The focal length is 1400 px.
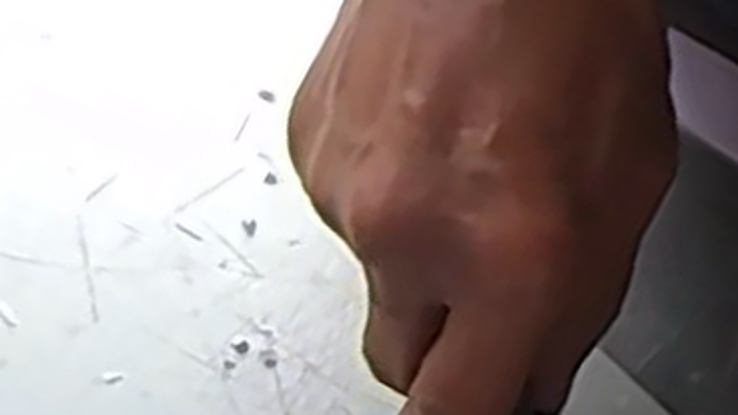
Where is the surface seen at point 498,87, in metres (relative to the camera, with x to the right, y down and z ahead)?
(0.025, -0.023, 0.272)

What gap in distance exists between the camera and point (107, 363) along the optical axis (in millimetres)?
381

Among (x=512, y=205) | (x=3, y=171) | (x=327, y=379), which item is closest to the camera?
(x=512, y=205)

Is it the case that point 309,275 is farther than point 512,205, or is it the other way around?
point 309,275

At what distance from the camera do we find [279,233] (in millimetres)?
403

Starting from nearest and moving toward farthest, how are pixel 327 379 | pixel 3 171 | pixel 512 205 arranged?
1. pixel 512 205
2. pixel 327 379
3. pixel 3 171

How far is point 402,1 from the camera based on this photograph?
28.4 cm

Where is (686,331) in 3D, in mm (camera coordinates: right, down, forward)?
(86, 34, 380)

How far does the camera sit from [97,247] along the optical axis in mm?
403

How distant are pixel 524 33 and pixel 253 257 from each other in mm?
150

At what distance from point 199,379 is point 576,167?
0.15 m

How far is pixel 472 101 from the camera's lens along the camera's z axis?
27.3 centimetres

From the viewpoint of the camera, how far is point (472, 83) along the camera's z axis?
10.79 inches

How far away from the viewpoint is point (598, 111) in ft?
0.89

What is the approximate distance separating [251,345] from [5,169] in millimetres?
101

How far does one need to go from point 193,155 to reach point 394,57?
5.92 inches

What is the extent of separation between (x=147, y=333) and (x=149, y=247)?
0.03 metres

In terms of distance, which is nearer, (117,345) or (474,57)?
(474,57)

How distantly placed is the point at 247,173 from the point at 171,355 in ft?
0.21

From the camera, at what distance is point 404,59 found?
282mm

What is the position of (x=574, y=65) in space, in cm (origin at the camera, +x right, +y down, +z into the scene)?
(3.9, -2.7, 27.0)

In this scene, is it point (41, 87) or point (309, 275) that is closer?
point (309, 275)

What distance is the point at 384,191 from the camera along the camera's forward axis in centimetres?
27.7
